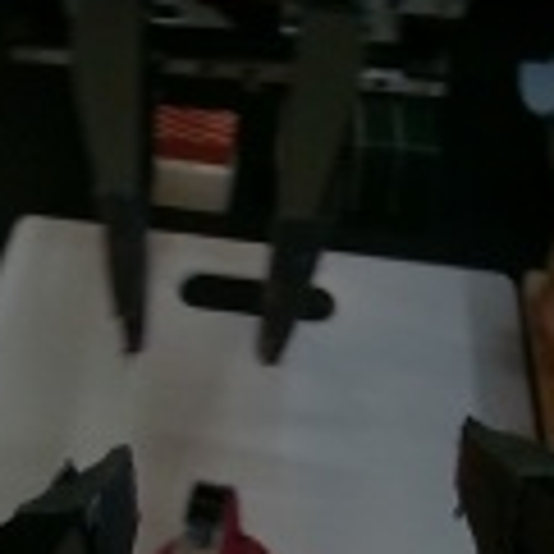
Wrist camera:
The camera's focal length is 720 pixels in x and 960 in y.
Q: From this vantage point, how far off is the spot at (98, 327)? Tell me briefly.
A: 36.9 cm from the camera.
Q: The spot at (313, 396) and the spot at (501, 524): which one is nearer to the camera? Tell me briefly.
A: Should be the spot at (501, 524).
Q: What is the depth value of the spot at (414, 299)? Tell me briefly.
A: Somewhere near 38.4 cm.
Q: Camera-to-spot at (112, 496) range? Tell me briefly.
A: Depth: 12.6 cm.
Q: Tell me the distance from the viewpoint to the spot at (48, 258). Tell me briefly.
A: 40.2 cm or so.
Q: What is the distance between the camera and the spot at (469, 48)? Tell me briefly.
A: The spot at (469, 48) sits about 55.6 cm away.
Q: Straight-line distance, the spot at (414, 299) to the spot at (98, 327)? Tell me briefly.
A: I'd say 16.6 cm.
